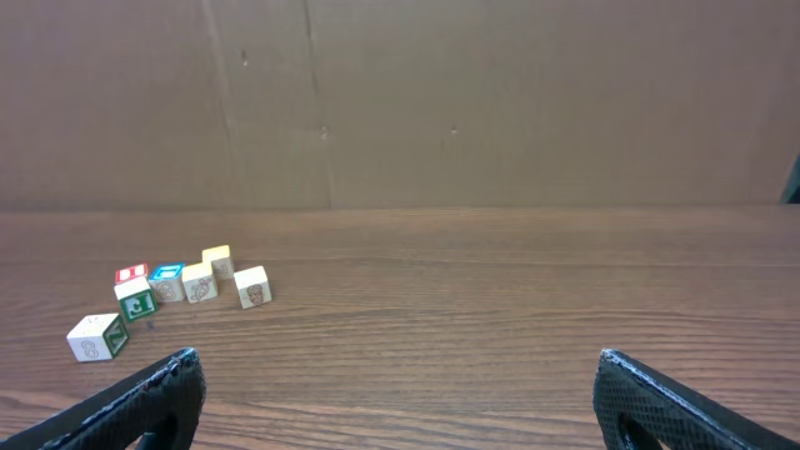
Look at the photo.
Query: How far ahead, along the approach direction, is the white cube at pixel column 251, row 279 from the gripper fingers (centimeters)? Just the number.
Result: 28.7
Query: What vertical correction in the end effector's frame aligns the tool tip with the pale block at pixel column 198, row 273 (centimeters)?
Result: down: 15.9
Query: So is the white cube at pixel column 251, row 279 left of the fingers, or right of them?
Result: left
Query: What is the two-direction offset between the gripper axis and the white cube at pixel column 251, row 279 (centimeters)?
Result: left: 15.3 / down: 15.7
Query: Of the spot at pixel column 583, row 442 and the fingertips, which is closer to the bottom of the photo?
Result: the spot at pixel column 583, row 442
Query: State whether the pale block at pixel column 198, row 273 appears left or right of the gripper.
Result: left
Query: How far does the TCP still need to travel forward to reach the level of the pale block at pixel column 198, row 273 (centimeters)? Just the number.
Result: 30.1
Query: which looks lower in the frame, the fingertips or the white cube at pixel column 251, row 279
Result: the fingertips
